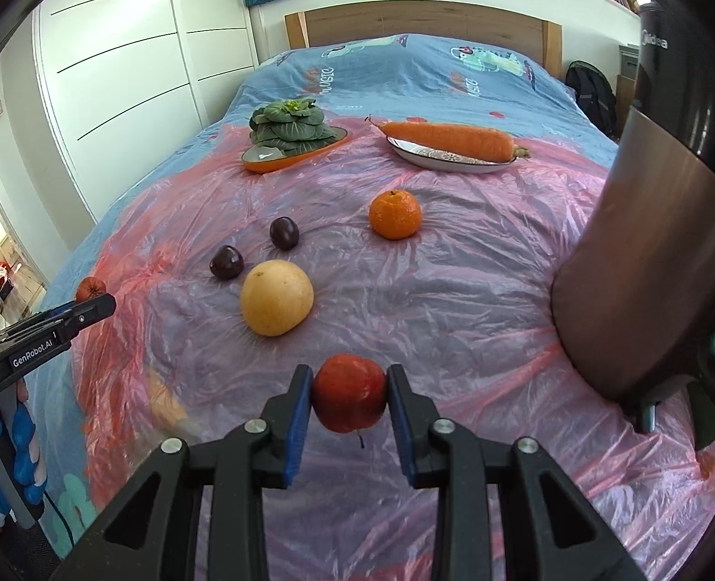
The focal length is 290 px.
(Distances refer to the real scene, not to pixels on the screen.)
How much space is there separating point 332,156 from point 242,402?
307 millimetres

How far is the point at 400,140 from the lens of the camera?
1.163ft

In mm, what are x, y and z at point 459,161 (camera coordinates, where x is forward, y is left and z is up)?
(315, -129, 162)

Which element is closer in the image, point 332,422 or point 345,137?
point 332,422

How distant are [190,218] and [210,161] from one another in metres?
0.225

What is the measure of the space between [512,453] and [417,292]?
0.134 metres

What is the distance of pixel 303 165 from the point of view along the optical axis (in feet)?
1.094

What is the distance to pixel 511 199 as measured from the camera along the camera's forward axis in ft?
0.808

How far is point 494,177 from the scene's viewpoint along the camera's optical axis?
28.9 cm

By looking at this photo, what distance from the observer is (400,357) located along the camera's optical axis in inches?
6.32

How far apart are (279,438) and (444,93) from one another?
3.110ft

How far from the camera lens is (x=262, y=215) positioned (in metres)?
0.275

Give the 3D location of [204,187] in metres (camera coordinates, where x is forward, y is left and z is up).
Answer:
(0.345, 0.217, 0.148)

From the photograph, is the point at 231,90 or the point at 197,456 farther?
the point at 231,90

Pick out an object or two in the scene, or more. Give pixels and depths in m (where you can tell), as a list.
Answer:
- white plate (426, 161): 0.311 m
- brown appliance (634, 266)
- carrot (449, 138): 0.324 m
- orange mandarin (395, 215): 0.222 m
- orange plate (283, 163): 0.345 m
- yellow round fruit (277, 303): 0.173 m

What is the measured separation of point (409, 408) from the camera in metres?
0.087

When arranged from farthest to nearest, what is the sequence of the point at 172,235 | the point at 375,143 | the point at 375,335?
the point at 375,143 → the point at 172,235 → the point at 375,335

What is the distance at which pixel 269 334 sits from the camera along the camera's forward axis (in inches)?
7.07
